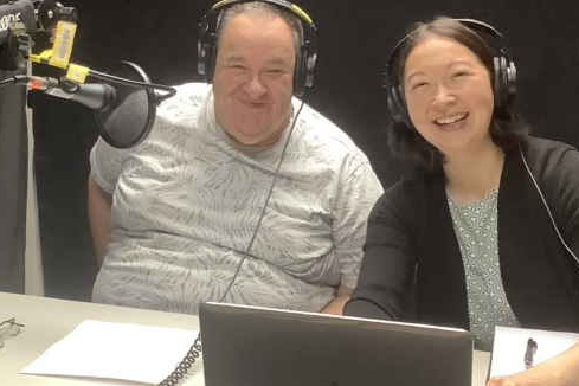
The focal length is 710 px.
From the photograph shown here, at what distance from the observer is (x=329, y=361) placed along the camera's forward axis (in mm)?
897

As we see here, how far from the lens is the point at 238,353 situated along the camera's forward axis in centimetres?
94

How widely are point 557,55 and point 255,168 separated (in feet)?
3.39

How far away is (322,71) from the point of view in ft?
7.76

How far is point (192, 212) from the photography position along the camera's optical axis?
184 centimetres

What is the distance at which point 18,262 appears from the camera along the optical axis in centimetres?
251

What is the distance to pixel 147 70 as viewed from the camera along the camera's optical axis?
252 centimetres

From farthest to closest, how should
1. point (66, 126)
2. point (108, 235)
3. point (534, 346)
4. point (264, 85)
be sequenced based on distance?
point (66, 126) > point (108, 235) > point (264, 85) > point (534, 346)

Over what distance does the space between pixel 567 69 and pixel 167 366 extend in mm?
1563

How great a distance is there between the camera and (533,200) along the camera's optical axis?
1478 mm

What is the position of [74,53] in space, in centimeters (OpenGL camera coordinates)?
(-78, 51, -260)

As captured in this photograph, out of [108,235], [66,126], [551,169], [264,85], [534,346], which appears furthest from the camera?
[66,126]

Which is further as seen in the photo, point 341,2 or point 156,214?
point 341,2

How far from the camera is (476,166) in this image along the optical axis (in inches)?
61.9

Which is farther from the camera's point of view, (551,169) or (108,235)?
(108,235)

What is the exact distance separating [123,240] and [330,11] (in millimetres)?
1018

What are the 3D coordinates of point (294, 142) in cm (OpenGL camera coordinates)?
(1, 13, -187)

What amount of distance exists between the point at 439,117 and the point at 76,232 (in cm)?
170

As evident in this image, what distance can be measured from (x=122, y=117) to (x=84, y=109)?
1.41 metres

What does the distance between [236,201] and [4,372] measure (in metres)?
0.75

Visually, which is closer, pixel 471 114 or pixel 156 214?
pixel 471 114

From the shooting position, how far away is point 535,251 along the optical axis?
148 cm

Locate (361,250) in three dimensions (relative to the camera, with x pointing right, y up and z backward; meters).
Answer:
(0.19, -0.15, -1.81)
